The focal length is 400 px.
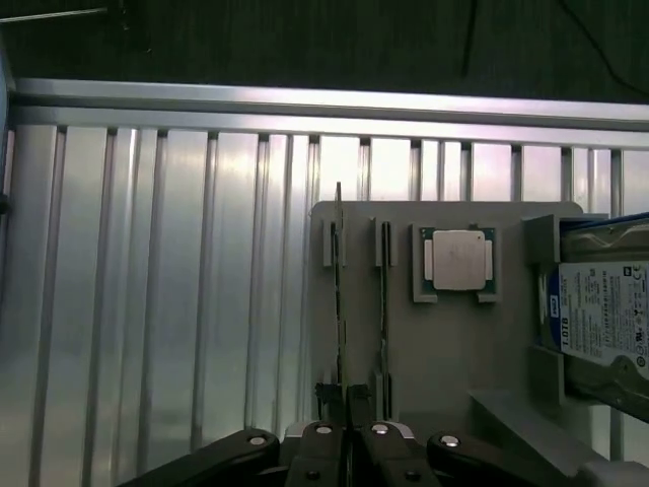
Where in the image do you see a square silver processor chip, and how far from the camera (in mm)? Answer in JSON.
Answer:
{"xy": [458, 260], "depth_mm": 286}

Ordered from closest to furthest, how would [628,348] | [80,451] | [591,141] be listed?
1. [628,348]
2. [80,451]
3. [591,141]

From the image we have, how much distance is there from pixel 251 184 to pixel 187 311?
0.358 ft

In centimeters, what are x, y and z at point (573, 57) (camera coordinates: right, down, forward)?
(75.8, -57.9, 119.8)

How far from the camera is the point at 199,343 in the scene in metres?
0.300

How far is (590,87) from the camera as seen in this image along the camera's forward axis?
1.188 metres

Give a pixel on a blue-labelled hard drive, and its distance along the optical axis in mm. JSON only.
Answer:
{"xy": [597, 326], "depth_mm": 230}

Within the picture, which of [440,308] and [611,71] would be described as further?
[611,71]

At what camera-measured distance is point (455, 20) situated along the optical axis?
1196 millimetres

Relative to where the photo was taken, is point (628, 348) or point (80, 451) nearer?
point (628, 348)

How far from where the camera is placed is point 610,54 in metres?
1.203

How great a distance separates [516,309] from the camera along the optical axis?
0.297 m

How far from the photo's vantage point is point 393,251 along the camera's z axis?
0.903 feet

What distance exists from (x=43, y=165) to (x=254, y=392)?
0.239 m

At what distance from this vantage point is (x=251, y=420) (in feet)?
0.977

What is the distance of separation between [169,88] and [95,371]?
0.225m

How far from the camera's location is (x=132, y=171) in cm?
30.8

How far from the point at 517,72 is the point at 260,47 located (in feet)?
2.536

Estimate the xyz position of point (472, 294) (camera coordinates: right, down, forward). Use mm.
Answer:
(111, 35, 297)
